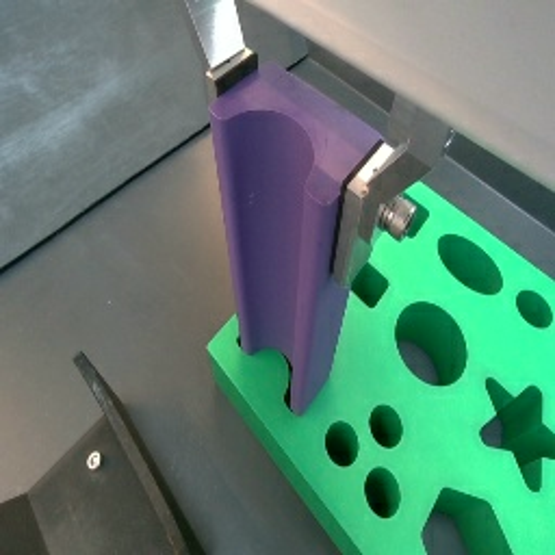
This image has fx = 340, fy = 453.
Taking depth into account, point 289,449 and point 289,527 are 2.2 inches apart.
The camera's distance to point 352,521 is greater than its distance to point 421,68 by 5.0 inches.
From the lens, point 289,449 is about 8.5 inches away.
The estimated depth of point 289,527 from the camera is 9.4 inches.
